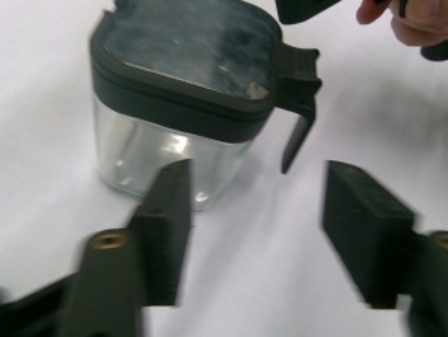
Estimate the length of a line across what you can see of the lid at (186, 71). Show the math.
Real size ~ 9.1 cm
Opposite edges: (94, 71), (314, 71)
Size in the image = 314 - 94 = 220 px
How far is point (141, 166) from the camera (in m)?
0.163
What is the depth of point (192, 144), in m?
0.146
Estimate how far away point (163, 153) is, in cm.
15.2
